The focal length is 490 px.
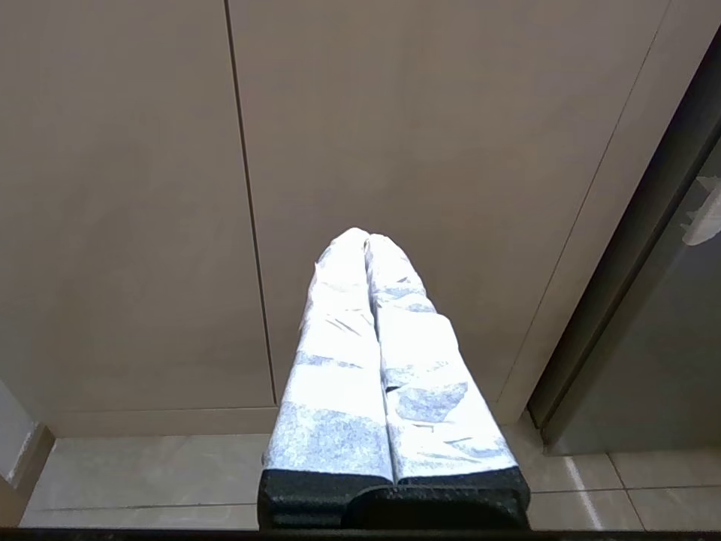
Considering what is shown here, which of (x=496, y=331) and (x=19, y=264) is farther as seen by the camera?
(x=496, y=331)

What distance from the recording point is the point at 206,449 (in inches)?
41.76

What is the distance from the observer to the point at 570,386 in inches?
38.08

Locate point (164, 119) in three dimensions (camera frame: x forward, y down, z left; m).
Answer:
(0.564, -0.179, 0.232)

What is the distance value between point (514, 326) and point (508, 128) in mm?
399

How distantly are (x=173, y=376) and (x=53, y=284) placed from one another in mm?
295

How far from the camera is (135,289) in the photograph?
29.48 inches

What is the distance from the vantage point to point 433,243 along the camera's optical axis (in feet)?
2.46

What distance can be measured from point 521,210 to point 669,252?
202 mm

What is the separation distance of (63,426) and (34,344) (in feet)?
0.99

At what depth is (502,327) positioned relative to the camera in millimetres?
903

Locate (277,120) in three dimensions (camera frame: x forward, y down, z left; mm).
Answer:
(585, -181, 101)

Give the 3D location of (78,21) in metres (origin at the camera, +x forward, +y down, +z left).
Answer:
(0.479, -0.254, 0.288)

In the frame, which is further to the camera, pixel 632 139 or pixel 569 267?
pixel 569 267

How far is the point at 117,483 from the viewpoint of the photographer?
3.264 feet

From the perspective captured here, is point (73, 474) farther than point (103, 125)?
Yes

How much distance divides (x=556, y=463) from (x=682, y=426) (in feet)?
0.82

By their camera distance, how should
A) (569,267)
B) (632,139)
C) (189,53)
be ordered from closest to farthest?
(189,53), (632,139), (569,267)

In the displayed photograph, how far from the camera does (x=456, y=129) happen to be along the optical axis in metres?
0.62

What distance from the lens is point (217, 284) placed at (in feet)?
2.50

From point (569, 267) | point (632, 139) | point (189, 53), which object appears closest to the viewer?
point (189, 53)

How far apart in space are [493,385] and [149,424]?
0.74 m

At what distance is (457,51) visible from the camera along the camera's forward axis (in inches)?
21.83
